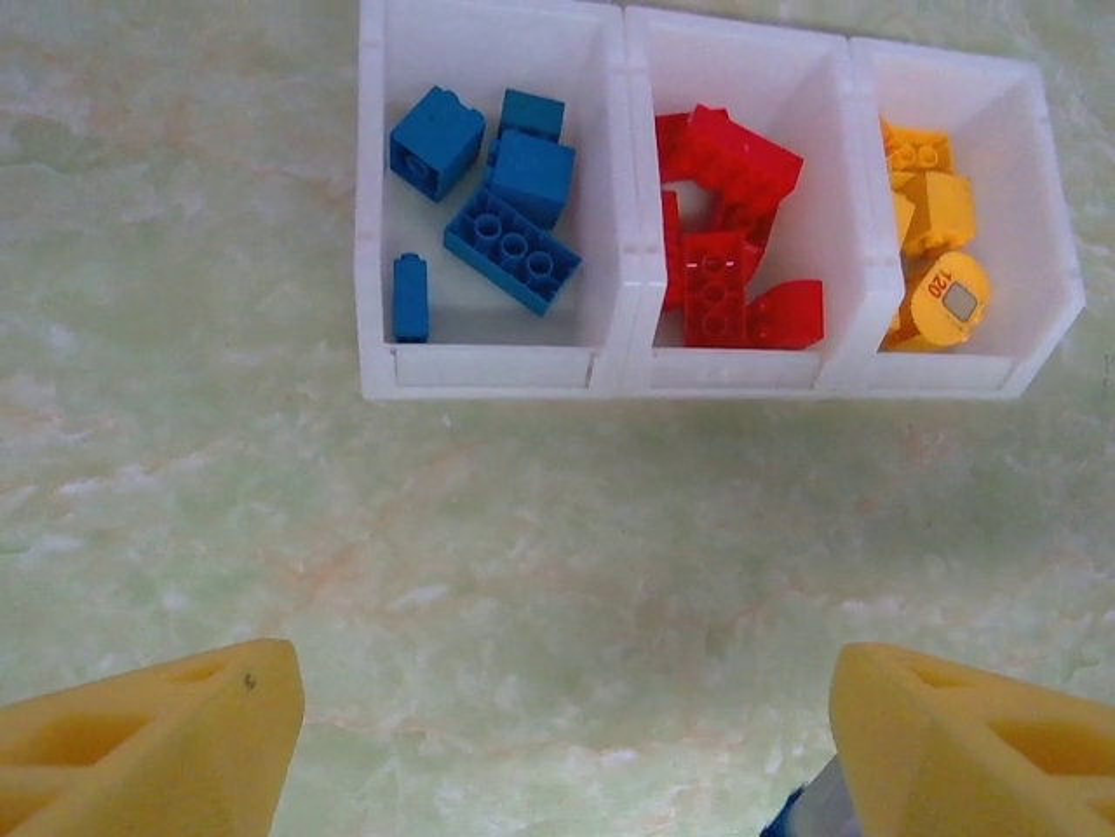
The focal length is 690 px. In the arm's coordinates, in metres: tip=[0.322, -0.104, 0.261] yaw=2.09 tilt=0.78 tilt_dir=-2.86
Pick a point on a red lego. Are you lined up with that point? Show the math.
Red lego: pixel (788, 314)
Going straight down, the gripper lands at: (448, 597)
Gap right in the picture ≈ 0.163 m
Gap up in the picture ≈ 0.144 m
Picture right, in the arm's axes = (cos(yaw), sin(yaw)) = (cos(2.09), sin(2.09)) = (-0.496, 0.868)
Picture up, in the arm's axes = (-sin(yaw), cos(yaw)) = (-0.868, -0.496)
Move = gap right × picture right + gap up × picture up = 0.163 × (-0.496, 0.868) + 0.144 × (-0.868, -0.496) = (-0.206, 0.070) m
Goal = tip + move = (0.322, -0.104) + (-0.206, 0.070) = (0.116, -0.034) m
Distance to move = √((-0.206)² + 0.070²) = 0.218 m
Lined up (within 0.02 m)? 0.218 ≥ 0.02, so no
